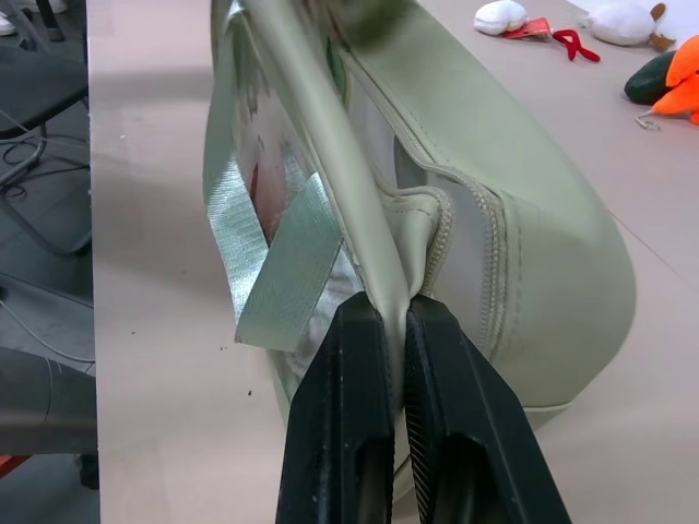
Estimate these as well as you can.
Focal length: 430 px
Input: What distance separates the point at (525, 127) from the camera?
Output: around 0.132 m
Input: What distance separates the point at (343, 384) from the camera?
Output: around 0.065 m
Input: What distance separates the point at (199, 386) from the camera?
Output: around 0.221 m
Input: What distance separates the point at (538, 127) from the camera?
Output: around 0.134 m
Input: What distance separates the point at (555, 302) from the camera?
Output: around 0.100 m
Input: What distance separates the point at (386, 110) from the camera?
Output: around 0.134 m
